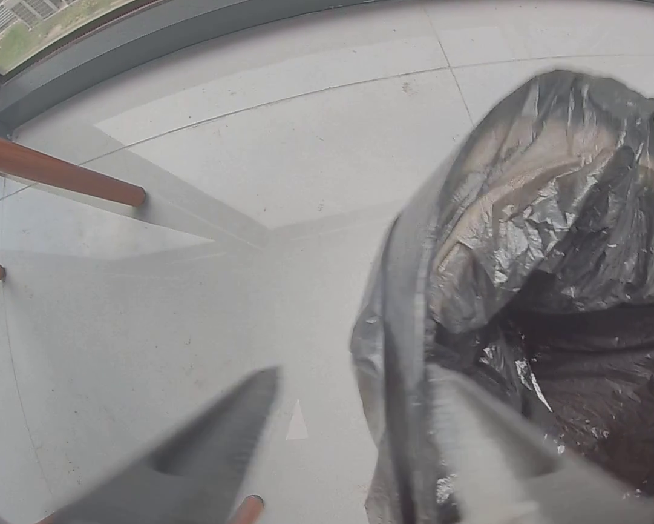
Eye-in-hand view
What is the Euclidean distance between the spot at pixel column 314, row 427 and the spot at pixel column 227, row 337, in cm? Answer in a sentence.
The direct distance between the spot at pixel column 314, row 427 and the spot at pixel column 227, row 337 works out to 14.8 centimetres.
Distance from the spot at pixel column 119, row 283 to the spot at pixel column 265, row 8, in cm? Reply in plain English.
Straight-line distance, the spot at pixel column 265, row 8 to the spot at pixel column 119, row 283: 43.2 centimetres.
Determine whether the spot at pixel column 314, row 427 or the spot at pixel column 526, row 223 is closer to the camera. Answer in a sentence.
The spot at pixel column 314, row 427 and the spot at pixel column 526, row 223 differ in depth, and the closer of them is the spot at pixel column 526, row 223.
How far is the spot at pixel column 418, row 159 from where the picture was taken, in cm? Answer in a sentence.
From the lens, the spot at pixel column 418, row 159 is about 35.9 centimetres away.
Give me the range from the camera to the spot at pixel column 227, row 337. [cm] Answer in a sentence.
From the lens, the spot at pixel column 227, row 337 is about 37.2 centimetres away.
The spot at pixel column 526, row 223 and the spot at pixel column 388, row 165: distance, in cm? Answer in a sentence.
A straight line from the spot at pixel column 526, row 223 to the spot at pixel column 388, row 165 would be 28.2 centimetres long.
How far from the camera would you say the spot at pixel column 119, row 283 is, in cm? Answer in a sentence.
The range from the camera to the spot at pixel column 119, row 283 is 38.8 centimetres.
